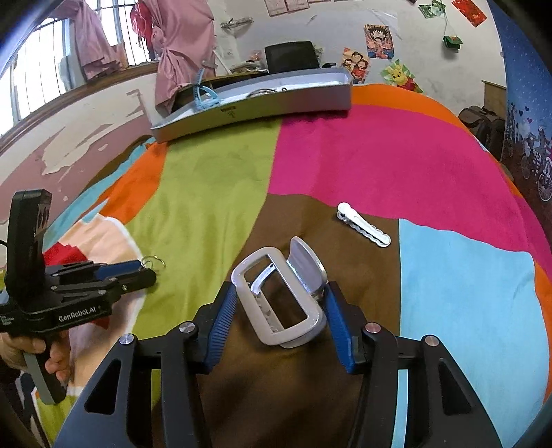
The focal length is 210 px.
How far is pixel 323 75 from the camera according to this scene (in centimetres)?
36.4

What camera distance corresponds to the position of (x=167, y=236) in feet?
0.783

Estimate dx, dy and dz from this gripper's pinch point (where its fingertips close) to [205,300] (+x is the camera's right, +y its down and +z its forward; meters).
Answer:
(-0.064, 0.023, 0.040)

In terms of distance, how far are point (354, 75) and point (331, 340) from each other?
2131 mm

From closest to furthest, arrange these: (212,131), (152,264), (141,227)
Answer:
(152,264)
(141,227)
(212,131)

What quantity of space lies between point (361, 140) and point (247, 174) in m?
0.137

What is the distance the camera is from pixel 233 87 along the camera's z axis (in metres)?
0.431

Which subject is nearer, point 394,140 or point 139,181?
point 394,140

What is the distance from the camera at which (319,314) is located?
94 millimetres

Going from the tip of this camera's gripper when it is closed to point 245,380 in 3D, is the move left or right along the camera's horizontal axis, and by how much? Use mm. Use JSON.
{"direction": "left", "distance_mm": 20}

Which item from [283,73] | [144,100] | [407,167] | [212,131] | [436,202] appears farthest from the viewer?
[144,100]

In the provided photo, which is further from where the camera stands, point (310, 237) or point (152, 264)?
point (152, 264)

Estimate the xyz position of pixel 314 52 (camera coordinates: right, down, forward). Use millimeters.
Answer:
(327, -1593, 1355)

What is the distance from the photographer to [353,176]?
0.194 meters

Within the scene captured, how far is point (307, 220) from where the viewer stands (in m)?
0.185

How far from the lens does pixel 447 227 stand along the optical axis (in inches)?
5.74

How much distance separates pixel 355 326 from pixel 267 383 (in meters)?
0.065

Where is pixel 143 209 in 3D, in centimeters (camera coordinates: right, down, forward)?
(-20.8, -3.6, 28.1)

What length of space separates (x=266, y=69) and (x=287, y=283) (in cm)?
193.2

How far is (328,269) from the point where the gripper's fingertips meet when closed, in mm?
46

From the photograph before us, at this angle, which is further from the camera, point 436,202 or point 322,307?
point 436,202

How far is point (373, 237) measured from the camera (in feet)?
0.538

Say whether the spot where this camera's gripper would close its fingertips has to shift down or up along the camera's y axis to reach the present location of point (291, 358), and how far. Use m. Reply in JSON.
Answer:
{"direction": "down", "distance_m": 0.038}

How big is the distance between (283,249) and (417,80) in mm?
2138

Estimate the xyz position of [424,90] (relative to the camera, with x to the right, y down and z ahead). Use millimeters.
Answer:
(1344, -1289, 1249)

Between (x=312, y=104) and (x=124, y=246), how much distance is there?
30.2 centimetres

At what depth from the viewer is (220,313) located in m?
0.088
